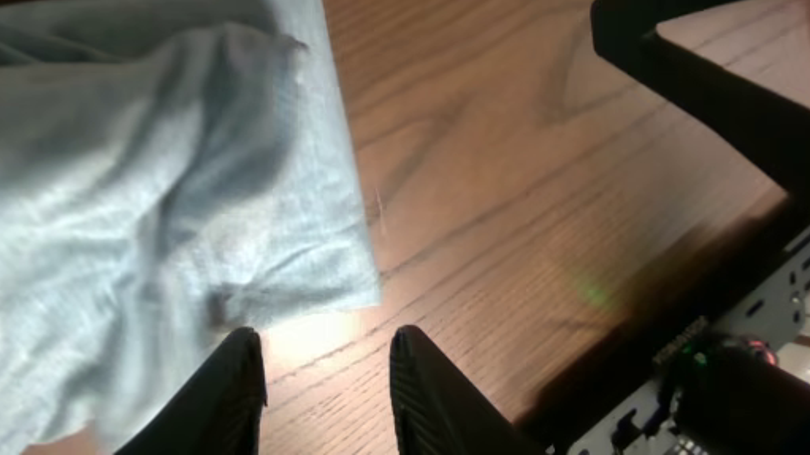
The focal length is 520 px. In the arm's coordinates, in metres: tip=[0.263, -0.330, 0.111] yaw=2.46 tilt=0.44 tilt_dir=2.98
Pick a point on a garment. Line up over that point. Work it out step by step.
Garment: pixel (89, 200)
Spot straight below the gripper: (226, 207)
Gap right in the picture ≈ -0.043 m
Gap up in the picture ≈ 0.007 m
Picture right, in the arm's axes = (cos(yaw), sin(yaw)) = (cos(2.46), sin(2.46)) = (-0.777, 0.630)
Picture up, in the arm's axes = (-sin(yaw), cos(yaw)) = (-0.630, -0.777)
Move = gap right × picture right + gap up × picture up = -0.043 × (-0.777, 0.630) + 0.007 × (-0.630, -0.777) = (0.029, -0.033) m
Goal = tip + move = (0.263, -0.330) + (0.029, -0.033) = (0.292, -0.363) m
Length of the move = √(0.029² + (-0.033)²) = 0.044 m
Lined up already (within 0.02 m)? 0.044 ≥ 0.02, so no
